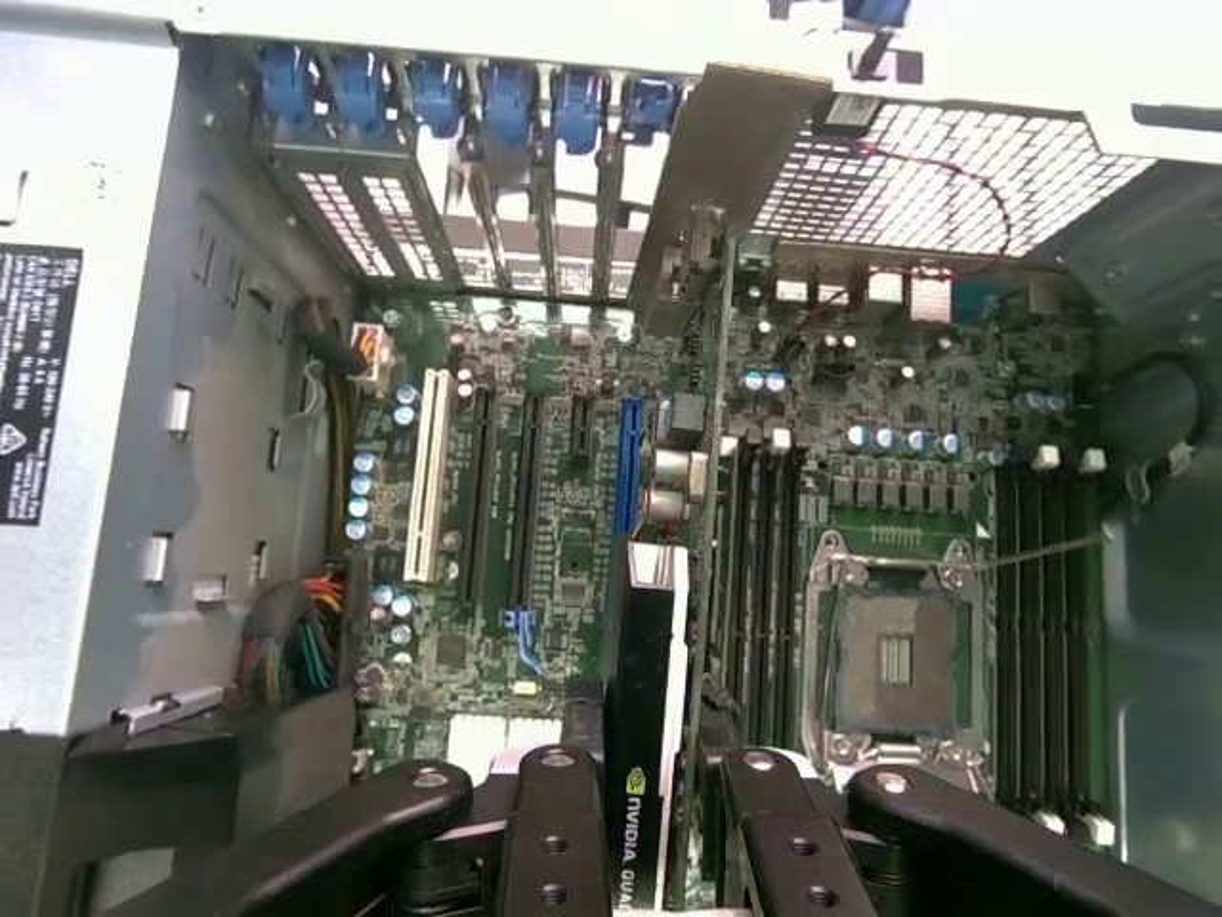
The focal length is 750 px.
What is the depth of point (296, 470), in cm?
27.6
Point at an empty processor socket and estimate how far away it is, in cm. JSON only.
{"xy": [896, 661], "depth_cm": 31.0}
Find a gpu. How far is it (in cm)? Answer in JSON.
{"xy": [644, 755], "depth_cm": 12.5}
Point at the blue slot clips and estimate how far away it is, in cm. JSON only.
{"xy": [508, 107], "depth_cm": 20.8}
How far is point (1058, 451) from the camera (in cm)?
31.2
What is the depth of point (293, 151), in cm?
22.0
